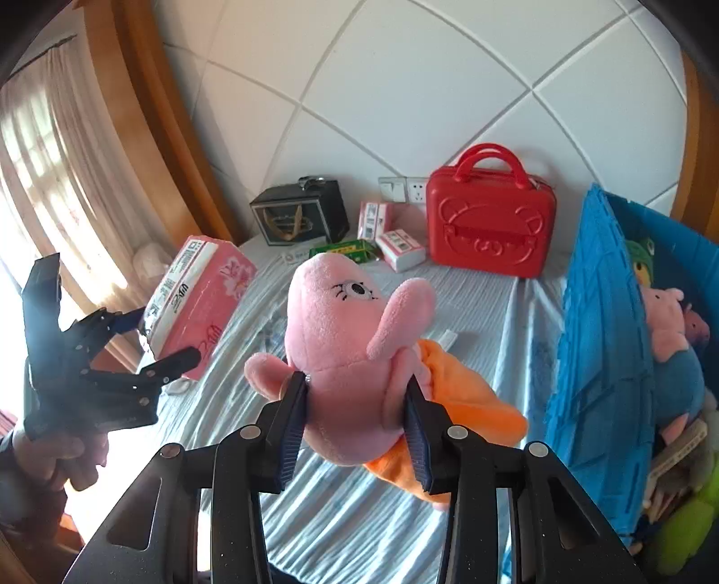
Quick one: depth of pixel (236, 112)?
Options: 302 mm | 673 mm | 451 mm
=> 673 mm
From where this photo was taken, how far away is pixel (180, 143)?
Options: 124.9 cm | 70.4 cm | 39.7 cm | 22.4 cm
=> 70.4 cm
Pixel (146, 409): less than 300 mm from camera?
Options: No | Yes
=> Yes
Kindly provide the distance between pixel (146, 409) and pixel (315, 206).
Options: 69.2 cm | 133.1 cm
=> 69.2 cm
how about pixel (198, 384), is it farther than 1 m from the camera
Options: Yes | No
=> No
